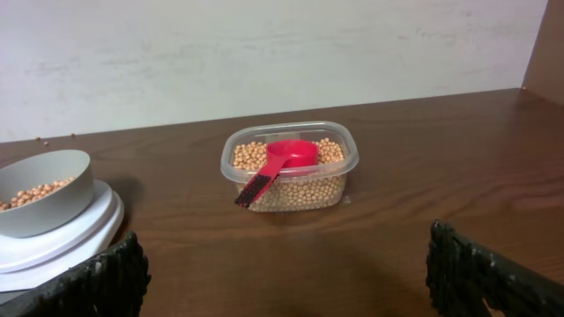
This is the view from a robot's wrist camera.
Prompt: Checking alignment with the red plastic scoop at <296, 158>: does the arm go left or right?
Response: right

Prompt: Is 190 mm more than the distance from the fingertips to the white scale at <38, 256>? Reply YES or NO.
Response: NO

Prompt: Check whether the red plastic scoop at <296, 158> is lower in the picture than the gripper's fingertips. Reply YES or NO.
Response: NO

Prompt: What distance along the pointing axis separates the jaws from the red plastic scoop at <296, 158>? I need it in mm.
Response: 222 mm

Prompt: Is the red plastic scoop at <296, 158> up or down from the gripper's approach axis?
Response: down

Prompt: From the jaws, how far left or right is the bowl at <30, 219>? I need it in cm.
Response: 24.7 cm left

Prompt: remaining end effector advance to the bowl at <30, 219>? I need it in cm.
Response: 15.5 cm

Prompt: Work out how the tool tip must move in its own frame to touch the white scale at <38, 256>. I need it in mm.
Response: 237 mm left, 133 mm down, 138 mm forward

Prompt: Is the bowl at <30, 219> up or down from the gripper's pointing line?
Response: down

